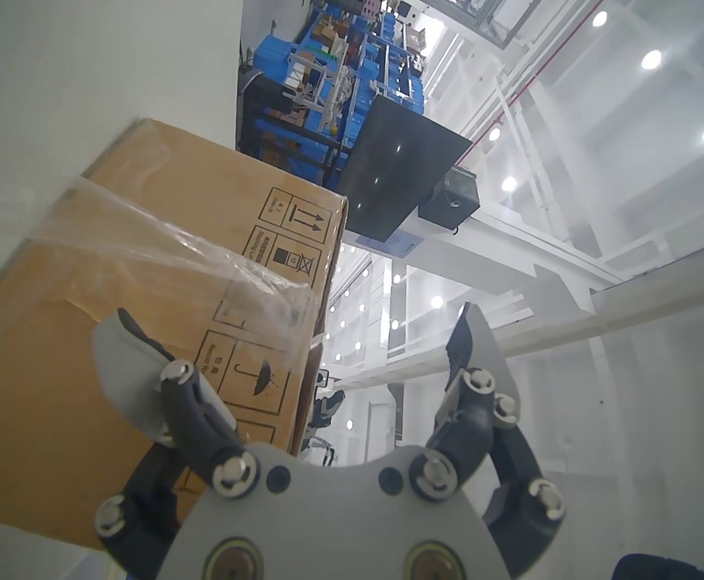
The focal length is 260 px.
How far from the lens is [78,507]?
0.087 metres

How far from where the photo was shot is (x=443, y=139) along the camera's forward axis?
75.92 inches

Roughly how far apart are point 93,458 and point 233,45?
394 mm

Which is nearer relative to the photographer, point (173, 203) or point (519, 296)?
point (173, 203)

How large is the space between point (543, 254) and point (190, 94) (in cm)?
494.8

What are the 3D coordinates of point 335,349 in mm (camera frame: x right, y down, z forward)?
(-32, 1289, 6267)

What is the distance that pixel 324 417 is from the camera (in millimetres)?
426

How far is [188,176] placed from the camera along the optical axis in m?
0.160

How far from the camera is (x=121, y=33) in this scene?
0.131 metres

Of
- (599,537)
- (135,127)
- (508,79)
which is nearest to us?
(135,127)

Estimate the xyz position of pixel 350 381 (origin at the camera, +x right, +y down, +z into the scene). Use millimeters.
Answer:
(312, 2017, 6081)

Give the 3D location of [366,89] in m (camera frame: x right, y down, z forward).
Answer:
(0.386, -2.641, 3.294)

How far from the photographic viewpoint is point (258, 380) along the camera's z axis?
0.421ft

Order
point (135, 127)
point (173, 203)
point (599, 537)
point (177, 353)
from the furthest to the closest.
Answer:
point (599, 537)
point (135, 127)
point (173, 203)
point (177, 353)

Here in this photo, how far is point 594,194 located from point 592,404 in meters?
3.122

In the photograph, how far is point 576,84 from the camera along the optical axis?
3.700 metres

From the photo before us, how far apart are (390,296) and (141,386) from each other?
19.155ft

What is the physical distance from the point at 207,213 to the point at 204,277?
0.043m

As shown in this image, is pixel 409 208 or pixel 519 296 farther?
pixel 519 296

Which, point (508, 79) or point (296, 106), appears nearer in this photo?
point (296, 106)

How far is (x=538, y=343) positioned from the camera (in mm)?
4223

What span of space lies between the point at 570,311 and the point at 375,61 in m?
4.747

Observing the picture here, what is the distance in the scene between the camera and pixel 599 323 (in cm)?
363.4
